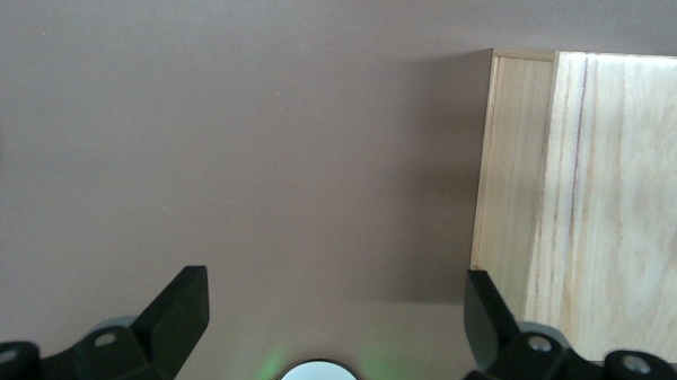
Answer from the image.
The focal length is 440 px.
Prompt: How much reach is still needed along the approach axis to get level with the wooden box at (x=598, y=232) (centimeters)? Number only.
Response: 29.2

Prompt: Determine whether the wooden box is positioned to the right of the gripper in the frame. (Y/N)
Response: Y

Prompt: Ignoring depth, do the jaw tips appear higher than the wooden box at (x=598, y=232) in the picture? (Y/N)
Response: N

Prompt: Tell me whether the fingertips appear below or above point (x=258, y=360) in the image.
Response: above

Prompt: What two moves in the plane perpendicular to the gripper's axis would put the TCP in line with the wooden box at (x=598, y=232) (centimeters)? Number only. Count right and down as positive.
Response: (25.8, 7.3)

